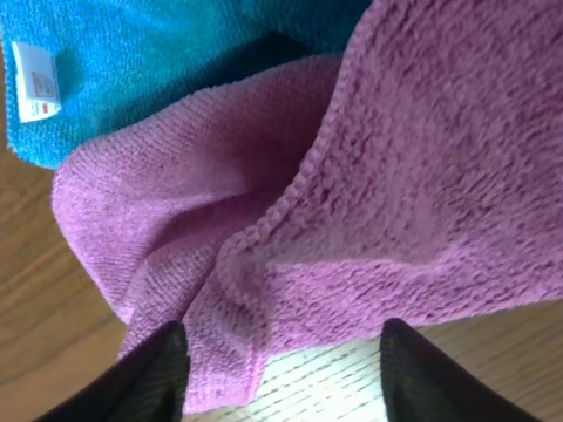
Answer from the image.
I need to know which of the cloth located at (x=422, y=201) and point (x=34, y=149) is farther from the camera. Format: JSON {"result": "point (x=34, y=149)"}
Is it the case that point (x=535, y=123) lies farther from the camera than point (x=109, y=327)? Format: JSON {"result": false}
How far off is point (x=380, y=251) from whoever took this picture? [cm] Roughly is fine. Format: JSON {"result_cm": 10}
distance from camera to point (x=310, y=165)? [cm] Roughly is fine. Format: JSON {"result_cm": 8}
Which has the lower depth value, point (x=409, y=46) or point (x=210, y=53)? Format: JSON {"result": "point (x=409, y=46)"}
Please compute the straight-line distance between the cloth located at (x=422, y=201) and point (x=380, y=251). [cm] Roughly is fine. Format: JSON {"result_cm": 2}
